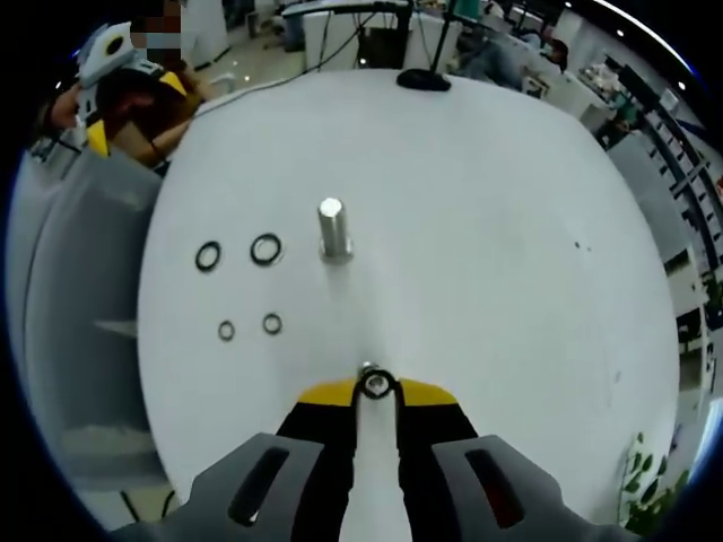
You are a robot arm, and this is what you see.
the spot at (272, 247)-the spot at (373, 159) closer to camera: the spot at (272, 247)
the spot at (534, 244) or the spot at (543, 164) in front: the spot at (534, 244)
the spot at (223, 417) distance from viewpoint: 15.7 centimeters
